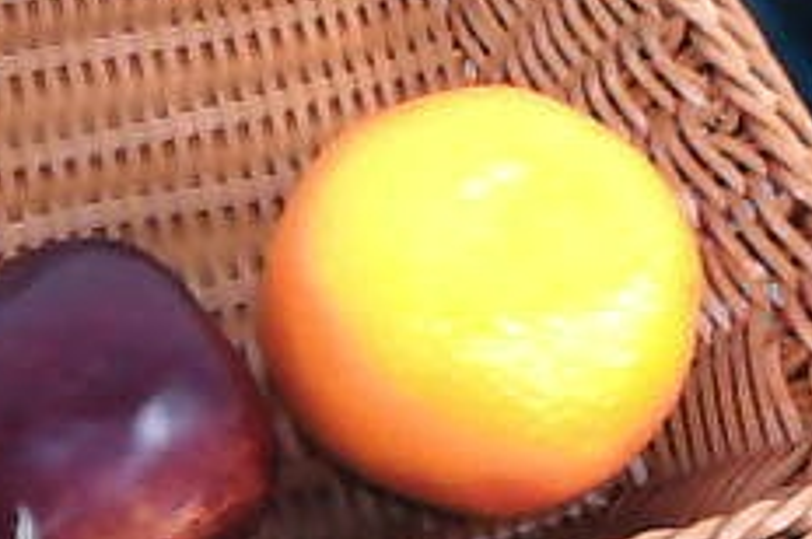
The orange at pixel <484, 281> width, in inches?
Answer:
about 2.9 in
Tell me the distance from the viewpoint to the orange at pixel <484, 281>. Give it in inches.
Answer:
about 10.0 in
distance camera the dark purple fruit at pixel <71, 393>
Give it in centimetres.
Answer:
about 23.8 cm
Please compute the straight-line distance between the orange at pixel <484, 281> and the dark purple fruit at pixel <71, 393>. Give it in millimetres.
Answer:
about 67 mm
